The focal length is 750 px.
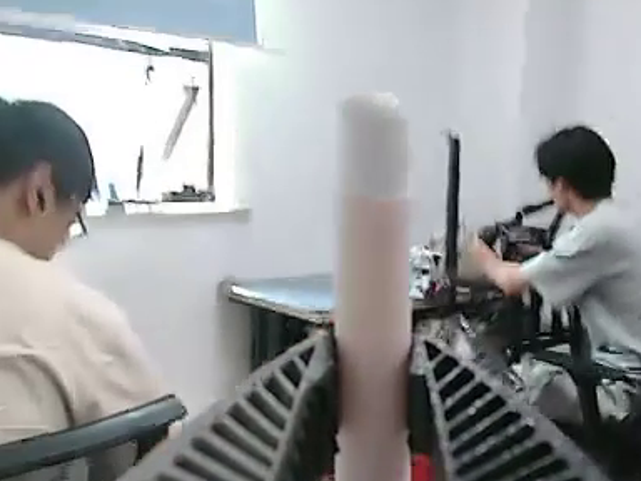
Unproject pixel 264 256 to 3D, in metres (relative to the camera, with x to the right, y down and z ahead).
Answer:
(-0.207, 0.059, 2.857)

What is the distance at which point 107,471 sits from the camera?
0.764 meters

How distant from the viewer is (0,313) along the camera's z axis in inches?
30.62

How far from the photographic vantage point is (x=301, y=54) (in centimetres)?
289.8

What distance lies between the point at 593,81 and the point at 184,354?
1.935 meters

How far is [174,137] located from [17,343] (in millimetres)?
2010

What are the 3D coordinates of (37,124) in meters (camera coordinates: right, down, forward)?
(-0.349, -0.145, 0.974)

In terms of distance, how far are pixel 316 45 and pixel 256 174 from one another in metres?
0.572

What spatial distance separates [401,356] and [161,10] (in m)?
2.402

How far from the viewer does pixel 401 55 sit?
10.414 feet

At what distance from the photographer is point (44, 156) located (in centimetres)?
97.3

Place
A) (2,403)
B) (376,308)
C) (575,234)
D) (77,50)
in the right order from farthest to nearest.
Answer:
(77,50) → (575,234) → (2,403) → (376,308)

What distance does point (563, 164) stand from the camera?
1833 mm

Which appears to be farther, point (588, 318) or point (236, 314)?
point (236, 314)

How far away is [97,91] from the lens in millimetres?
2583

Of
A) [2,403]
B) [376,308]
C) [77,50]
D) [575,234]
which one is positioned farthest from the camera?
[77,50]

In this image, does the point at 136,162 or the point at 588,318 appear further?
the point at 136,162

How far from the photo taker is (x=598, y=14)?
2.970 m

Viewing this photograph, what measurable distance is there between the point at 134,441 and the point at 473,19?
285.4 centimetres

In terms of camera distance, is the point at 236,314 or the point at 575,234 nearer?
the point at 575,234

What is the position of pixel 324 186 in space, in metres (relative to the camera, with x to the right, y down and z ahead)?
(0.016, -0.215, 2.988)

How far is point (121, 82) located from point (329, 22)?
84.9cm

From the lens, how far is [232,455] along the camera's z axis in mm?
98
